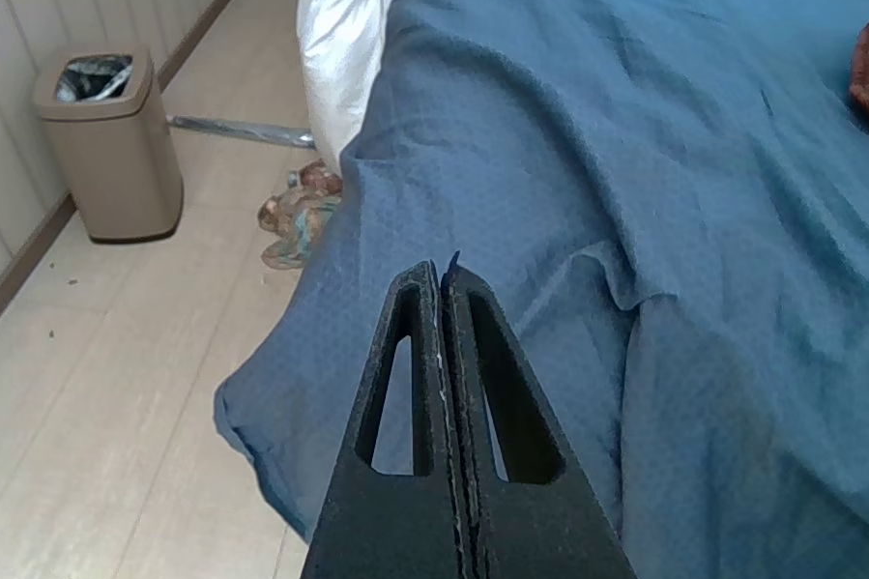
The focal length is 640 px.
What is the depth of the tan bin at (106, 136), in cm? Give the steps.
True size ≈ 33.6 cm
Endpoints: (83, 46), (133, 241)
Apparent size = sqrt((133 - 83)^2 + (241 - 46)^2) = 201 px
Depth = focal length * true size / apparent size = 640 * 33.6 / 201 = 107.0 cm
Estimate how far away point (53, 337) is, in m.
1.01
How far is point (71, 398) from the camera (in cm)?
94.3
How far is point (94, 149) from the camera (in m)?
1.01
